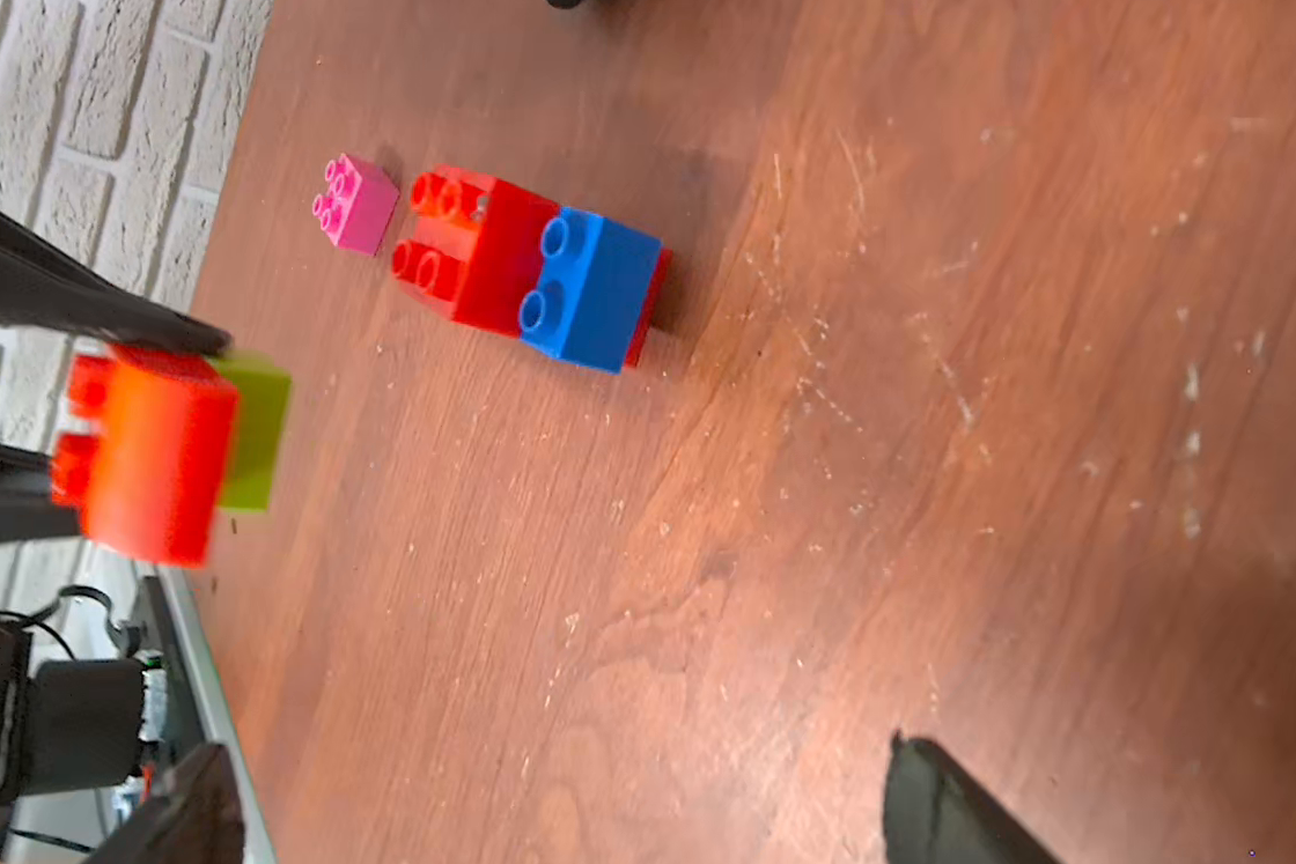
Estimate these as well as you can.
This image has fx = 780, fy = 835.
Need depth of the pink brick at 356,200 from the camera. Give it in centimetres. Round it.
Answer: Looks like 33 cm.
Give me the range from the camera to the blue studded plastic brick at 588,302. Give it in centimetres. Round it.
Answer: 17 cm from the camera.
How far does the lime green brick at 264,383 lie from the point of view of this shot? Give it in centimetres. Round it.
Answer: 18 cm from the camera.
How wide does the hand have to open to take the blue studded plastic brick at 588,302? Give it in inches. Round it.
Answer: Close to 1 in.
